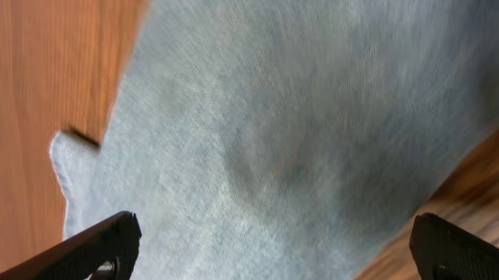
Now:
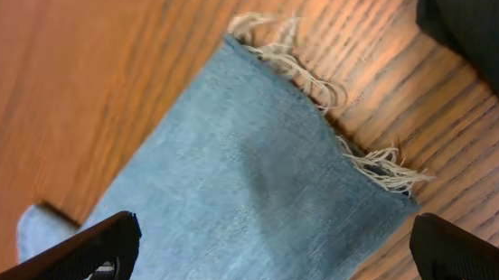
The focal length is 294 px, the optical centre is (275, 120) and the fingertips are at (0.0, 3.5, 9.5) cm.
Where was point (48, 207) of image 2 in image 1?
[74, 132]
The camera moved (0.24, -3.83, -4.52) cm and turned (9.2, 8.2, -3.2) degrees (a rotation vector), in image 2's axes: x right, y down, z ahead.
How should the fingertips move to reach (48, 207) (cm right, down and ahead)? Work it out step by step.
Match in image 1: (74, 132)
Lens distortion: small
Without the rotation = (74, 132) rotated by (-9.2, -8.2, 3.2) degrees = (-1, 170)
Disparity in x = -1 - 48 = -49 px
Pixels from centre = -1 - 275 = -276 px
Depth = (focal length * move right - pixels from centre * move ahead) / disparity = (294 * 0.24 - (-276) * (-4.52)) / (-49) = (70.56 - 1247.52) / (-49) = -1176.96 / (-49) = 24.0 cm
Right of the camera ≈ -18.7 cm
Down from the camera ≈ 7.2 cm
From the fingertips = (right, down, depth) - fingertips = (-18.7, 7.2, 24.0) - (0.0, 3.5, 9.5) = (-18.7, 3.7, 14.5) cm
Between the fingers? no
